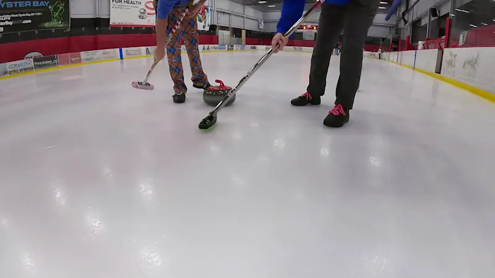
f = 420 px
<question>Can you see whether the spot at pixel [331, 219] or the curling stone @ [217, 94] is farther from the camera?
A) the spot at pixel [331, 219]
B) the curling stone @ [217, 94]</question>
<answer>B</answer>
<question>How far off is the black shoe @ [305, 100] from the curling stone @ [217, 94]?
A) 0.82 meters
B) 0.45 meters</question>
<answer>A</answer>
<question>Which is the more faraway one, the colorful argyle pants or the spot at pixel [348, 85]?
A) the colorful argyle pants
B) the spot at pixel [348, 85]</question>
<answer>A</answer>
<question>What's the camera depth reading for the black shoe @ [305, 100]?
A) 6.25 meters
B) 3.86 meters</question>
<answer>B</answer>
<question>Estimate the camera's range to the spot at pixel [328, 11].
A) 33.59 meters
B) 15.80 meters
C) 3.50 meters
D) 7.44 meters</question>
<answer>C</answer>
<question>How far from the camera would you say the spot at pixel [17, 223] is?
A) 3.51 meters
B) 1.93 meters</question>
<answer>B</answer>
<question>Find the real distance, not the image one, between the spot at pixel [331, 219] and the colorful argyle pants @ [190, 49].
A) 1.31 meters
B) 2.70 meters
C) 0.63 meters</question>
<answer>B</answer>
<question>Between the spot at pixel [328, 11] and the spot at pixel [348, 85], how far is it?
A) 0.39 meters
B) 0.72 meters
C) 1.34 meters
D) 0.21 meters</question>
<answer>B</answer>
